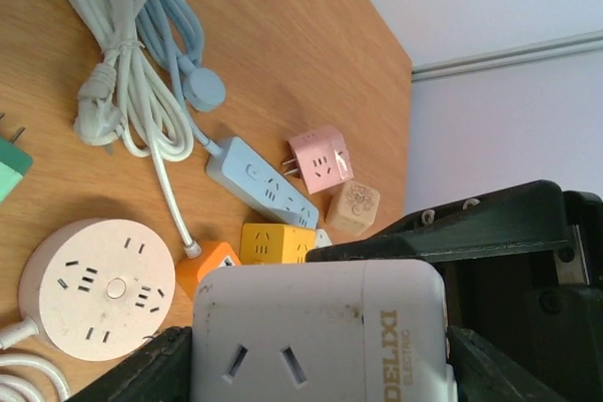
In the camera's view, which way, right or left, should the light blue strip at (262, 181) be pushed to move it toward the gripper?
Right
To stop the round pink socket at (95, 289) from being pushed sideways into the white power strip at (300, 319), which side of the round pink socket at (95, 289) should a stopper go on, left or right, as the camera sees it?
Right
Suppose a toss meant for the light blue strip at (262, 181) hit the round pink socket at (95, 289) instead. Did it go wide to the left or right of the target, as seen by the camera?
Left
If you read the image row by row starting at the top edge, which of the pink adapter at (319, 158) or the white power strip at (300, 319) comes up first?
The pink adapter
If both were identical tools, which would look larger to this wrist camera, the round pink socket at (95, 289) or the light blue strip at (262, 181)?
The round pink socket
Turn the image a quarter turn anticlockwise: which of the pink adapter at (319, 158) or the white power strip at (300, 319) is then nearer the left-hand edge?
The pink adapter
